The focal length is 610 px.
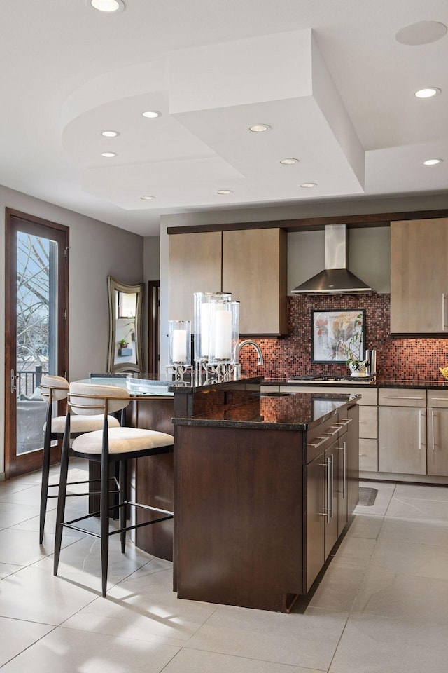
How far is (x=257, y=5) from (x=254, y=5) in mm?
13

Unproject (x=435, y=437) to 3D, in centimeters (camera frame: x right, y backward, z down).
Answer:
(193, -559, 92)

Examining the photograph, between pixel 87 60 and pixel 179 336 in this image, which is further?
pixel 179 336

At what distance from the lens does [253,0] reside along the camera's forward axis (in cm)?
266

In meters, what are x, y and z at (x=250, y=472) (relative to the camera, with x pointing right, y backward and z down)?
(0.12, -2.90, 0.64)

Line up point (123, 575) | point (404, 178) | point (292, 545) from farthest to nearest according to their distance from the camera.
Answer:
point (404, 178)
point (123, 575)
point (292, 545)

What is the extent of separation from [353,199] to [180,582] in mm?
4455

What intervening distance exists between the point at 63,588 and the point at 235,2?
2921 millimetres

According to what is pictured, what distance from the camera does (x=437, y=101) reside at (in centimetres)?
377

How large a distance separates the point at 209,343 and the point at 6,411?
3057 millimetres

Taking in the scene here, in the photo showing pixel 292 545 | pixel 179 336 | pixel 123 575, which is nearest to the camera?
pixel 292 545

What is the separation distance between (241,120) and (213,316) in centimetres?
109

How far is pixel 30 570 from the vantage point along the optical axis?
11.2ft

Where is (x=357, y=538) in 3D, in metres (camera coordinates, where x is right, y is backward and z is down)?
(0.88, -4.05, 1.33)

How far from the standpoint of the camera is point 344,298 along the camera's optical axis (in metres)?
6.48

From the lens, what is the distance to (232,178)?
4.58 meters

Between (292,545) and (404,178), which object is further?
(404,178)

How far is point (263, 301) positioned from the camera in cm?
636

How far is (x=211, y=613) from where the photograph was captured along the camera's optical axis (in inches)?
112

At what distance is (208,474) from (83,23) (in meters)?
2.21

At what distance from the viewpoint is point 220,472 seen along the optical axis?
9.68 feet

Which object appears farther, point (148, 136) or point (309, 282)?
point (309, 282)

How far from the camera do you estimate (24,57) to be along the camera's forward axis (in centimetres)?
321
